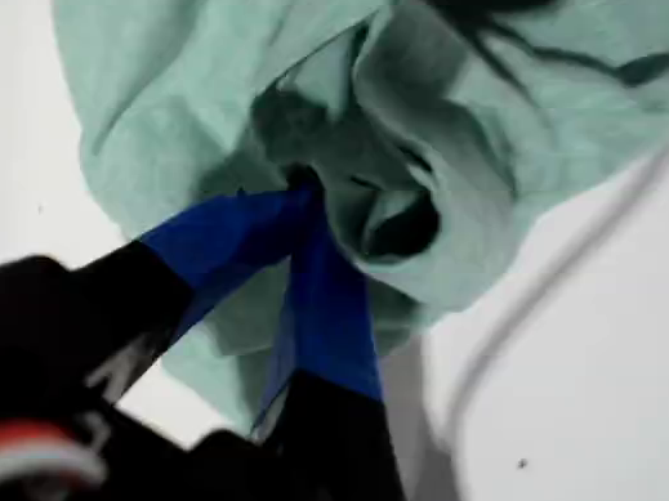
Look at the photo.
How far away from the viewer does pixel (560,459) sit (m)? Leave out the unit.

0.237

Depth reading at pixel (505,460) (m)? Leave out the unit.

0.241

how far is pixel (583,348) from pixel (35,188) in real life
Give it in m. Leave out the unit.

0.223

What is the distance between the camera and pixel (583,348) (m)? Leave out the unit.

0.225

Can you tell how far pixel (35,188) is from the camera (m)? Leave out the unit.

0.261

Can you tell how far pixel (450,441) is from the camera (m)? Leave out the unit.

0.244

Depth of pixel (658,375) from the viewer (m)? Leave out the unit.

0.222

